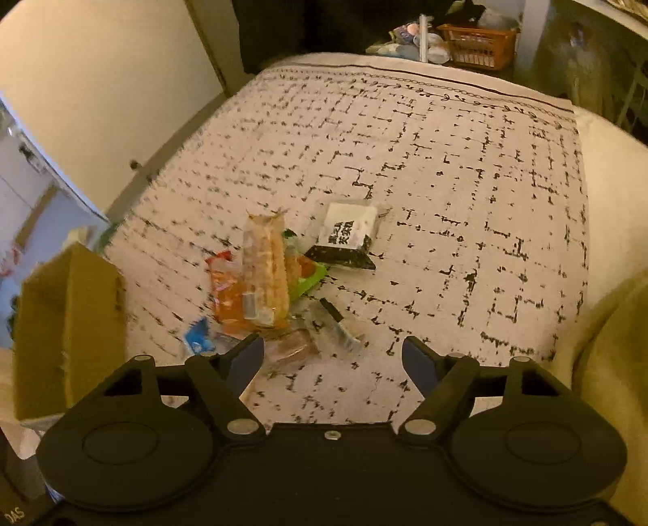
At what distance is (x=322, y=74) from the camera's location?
0.452m

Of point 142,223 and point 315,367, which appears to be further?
point 142,223

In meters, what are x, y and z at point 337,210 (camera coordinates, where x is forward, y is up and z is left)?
(0.287, 0.054, -0.005)

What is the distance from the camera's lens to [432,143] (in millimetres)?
330

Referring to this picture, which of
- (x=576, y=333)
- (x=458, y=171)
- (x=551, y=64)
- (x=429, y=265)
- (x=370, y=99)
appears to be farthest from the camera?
(x=551, y=64)

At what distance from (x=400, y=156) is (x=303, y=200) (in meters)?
0.124

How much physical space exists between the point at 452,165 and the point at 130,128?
1364mm

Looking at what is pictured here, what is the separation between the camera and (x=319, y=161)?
13.91 inches

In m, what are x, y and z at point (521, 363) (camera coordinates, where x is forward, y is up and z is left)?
(0.077, -0.030, -0.059)

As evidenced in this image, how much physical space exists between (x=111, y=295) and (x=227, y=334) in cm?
18.1

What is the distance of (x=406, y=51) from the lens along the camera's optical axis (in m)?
0.477

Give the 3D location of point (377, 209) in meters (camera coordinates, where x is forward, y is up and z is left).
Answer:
(0.301, 0.058, -0.045)

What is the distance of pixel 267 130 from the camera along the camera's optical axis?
40.5 centimetres

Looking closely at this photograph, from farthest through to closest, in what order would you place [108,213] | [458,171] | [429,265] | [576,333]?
[108,213]
[458,171]
[429,265]
[576,333]

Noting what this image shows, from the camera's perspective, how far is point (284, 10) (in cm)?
41.0

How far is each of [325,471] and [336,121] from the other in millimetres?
410

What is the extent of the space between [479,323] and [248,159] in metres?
0.344

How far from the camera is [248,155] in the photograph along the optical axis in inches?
15.24

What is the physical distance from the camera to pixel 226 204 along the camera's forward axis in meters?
0.354

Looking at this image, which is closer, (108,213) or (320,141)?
(320,141)

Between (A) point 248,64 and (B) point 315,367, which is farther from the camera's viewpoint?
(A) point 248,64

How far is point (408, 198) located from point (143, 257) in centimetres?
34.1

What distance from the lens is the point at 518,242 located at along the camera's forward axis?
24.1 cm
